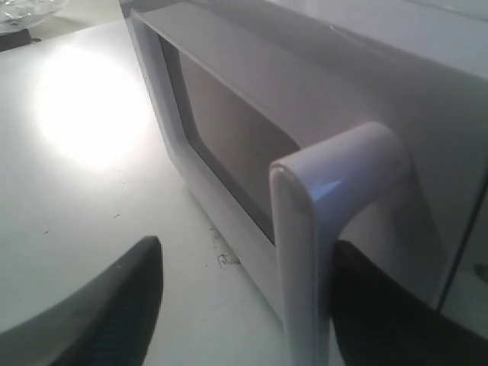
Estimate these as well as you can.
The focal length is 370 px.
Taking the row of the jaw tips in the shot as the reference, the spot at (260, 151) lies above it.
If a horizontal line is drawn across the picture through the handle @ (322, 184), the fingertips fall below it.
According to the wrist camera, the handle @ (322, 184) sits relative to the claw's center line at 4.0 cm up.
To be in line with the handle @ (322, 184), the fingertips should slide 1.7 cm right.
